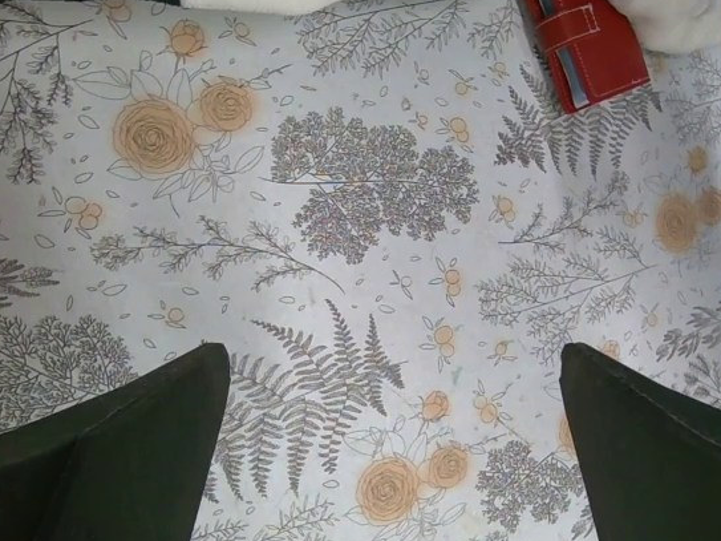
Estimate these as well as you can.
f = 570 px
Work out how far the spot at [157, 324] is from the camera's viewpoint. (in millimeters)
Seen from the camera, the spot at [157, 324] lies at a depth of 302 mm.
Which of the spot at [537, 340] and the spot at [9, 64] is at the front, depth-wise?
In the depth comparison of the spot at [537, 340] and the spot at [9, 64], the closer one is the spot at [9, 64].
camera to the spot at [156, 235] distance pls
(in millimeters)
Along the camera's viewing axis, the spot at [156, 235] is 303 mm out.
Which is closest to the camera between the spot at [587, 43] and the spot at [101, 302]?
Looking at the spot at [587, 43] and the spot at [101, 302], what sits nearer the lens is the spot at [101, 302].
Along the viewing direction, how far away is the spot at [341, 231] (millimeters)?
In this image, the depth of the spot at [341, 231] is roughly 334 mm.
